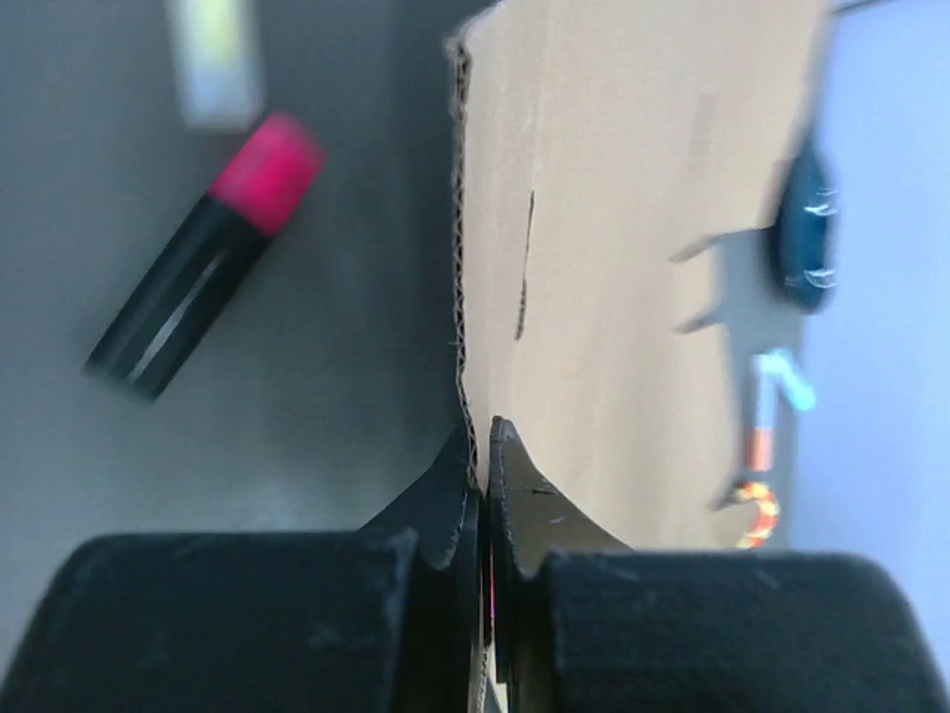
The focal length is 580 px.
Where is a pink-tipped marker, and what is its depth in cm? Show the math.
Pixel: (226, 233)
Opposite edges: (120, 379), (302, 129)
Span in pixels = √((302 − 120)² + (379 − 129)²) = 309 px
Real span ≈ 11.3 cm
Distance from the camera = focal length × real span / span in pixels = 580 × 11.3 / 309 = 21.2 cm
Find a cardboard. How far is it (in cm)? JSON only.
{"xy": [631, 127], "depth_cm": 36.4}
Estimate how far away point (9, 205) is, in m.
0.164
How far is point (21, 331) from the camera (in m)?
0.168
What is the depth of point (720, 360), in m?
0.514
